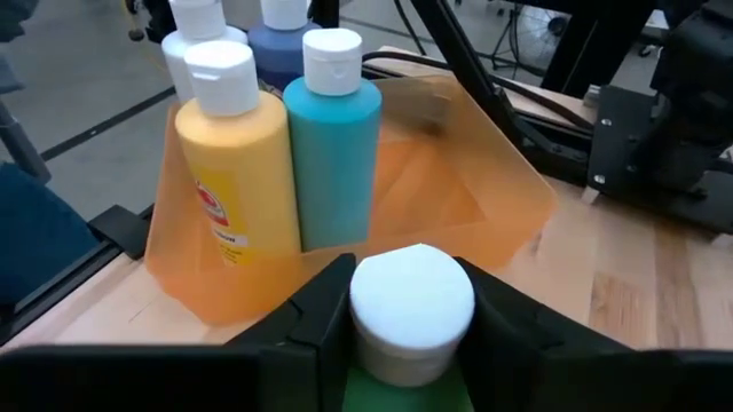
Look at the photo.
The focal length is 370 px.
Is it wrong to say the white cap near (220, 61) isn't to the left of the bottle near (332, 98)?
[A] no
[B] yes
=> B
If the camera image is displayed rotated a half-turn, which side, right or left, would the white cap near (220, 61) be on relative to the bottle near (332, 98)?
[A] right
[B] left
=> A
